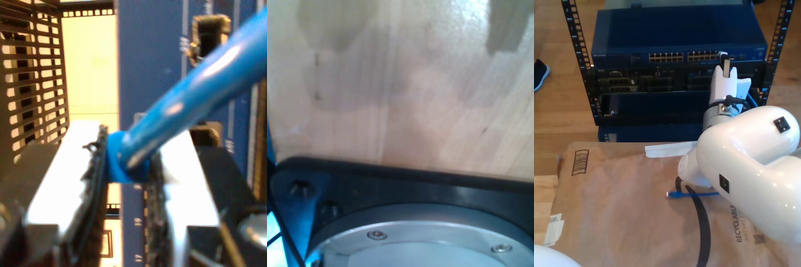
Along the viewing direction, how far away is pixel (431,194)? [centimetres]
13.8 centimetres
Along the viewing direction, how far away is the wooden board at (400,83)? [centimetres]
10.8 centimetres
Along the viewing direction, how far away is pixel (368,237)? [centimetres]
14.5 centimetres
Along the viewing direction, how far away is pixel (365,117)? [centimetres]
11.8 centimetres
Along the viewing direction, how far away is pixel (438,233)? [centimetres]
14.1 centimetres
